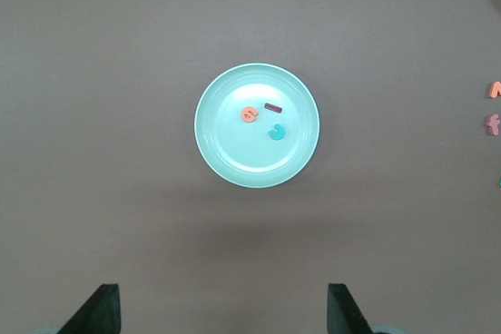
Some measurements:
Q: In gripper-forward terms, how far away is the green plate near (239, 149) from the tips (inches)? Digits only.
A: 16.6
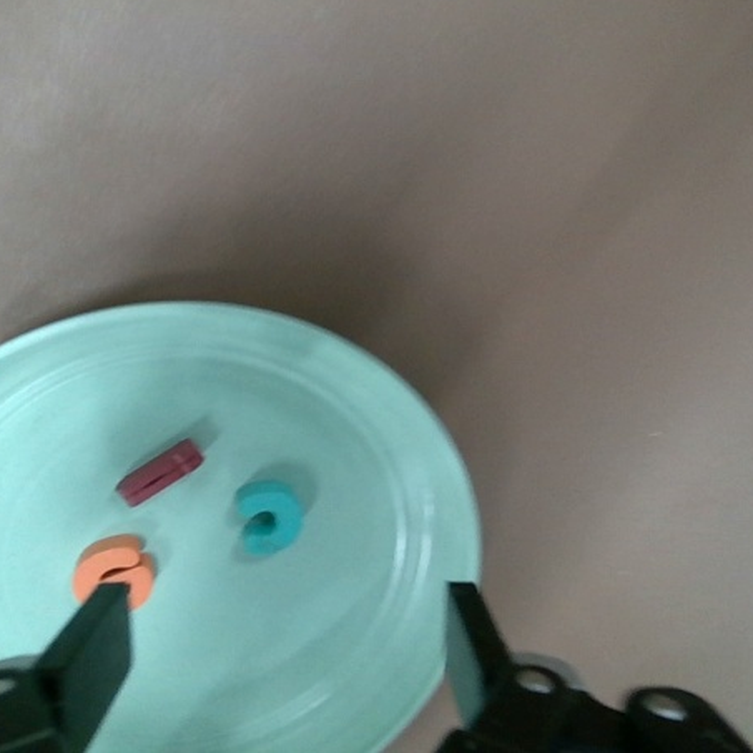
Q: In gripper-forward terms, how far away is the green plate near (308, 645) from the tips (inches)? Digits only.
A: 2.6
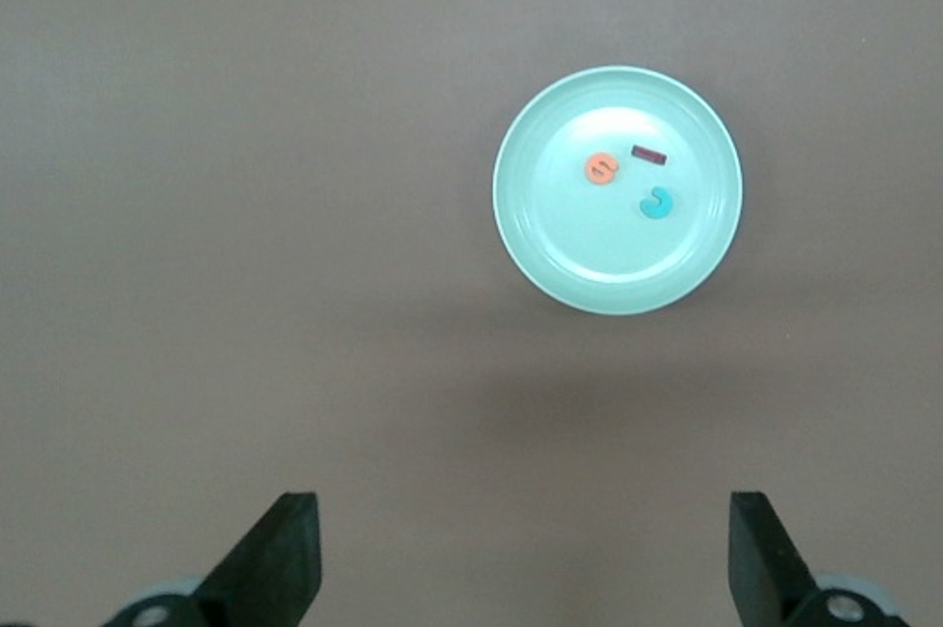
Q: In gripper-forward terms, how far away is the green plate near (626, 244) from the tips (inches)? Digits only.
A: 16.4
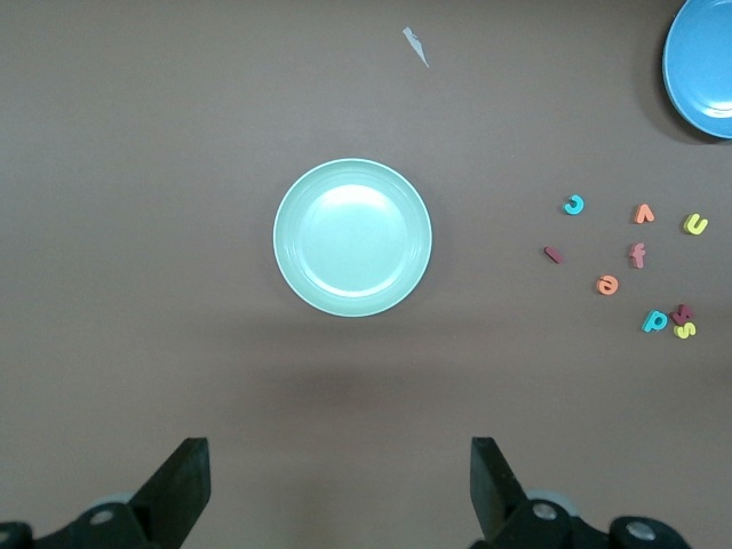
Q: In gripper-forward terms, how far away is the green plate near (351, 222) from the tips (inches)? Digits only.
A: 16.4
